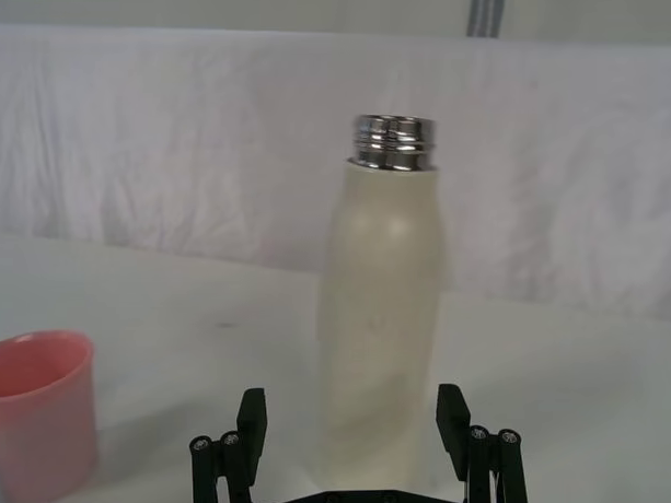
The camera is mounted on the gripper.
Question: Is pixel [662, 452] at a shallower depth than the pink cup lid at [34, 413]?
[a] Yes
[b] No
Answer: b

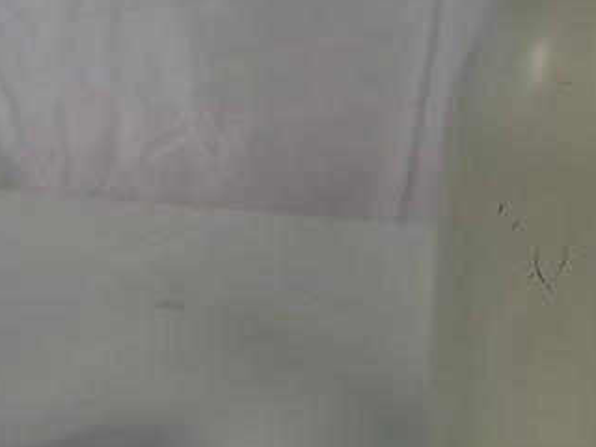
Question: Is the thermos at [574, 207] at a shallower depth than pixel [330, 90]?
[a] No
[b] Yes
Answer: b

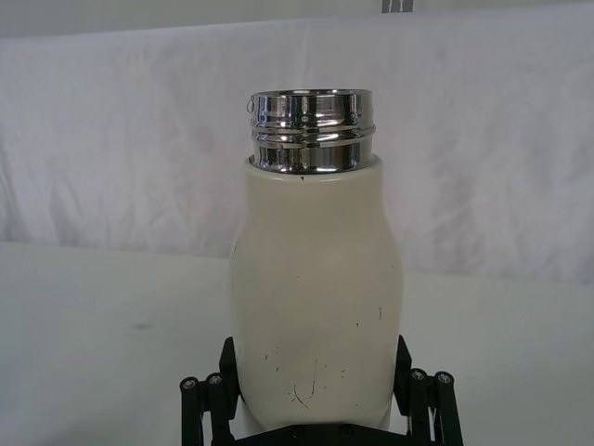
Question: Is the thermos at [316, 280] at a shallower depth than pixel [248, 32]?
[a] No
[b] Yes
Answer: b

